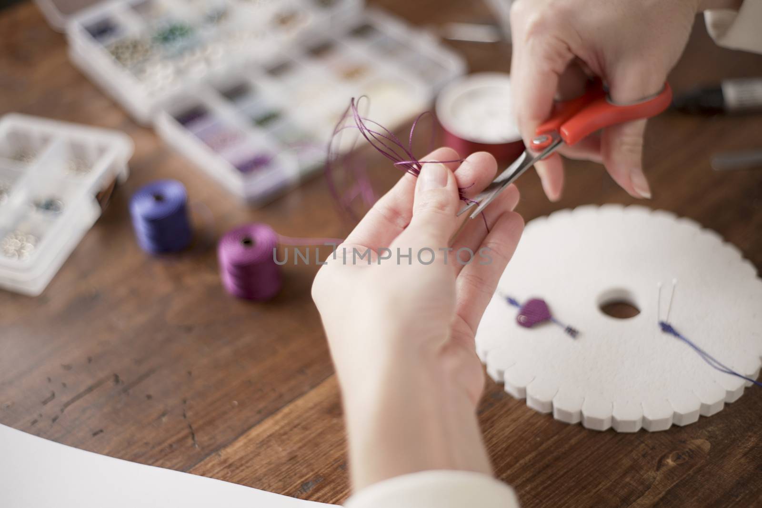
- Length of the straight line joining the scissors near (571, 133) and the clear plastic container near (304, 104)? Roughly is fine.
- 187 millimeters
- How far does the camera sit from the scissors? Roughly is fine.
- 523 millimeters
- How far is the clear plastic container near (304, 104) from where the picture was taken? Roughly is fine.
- 647 millimeters
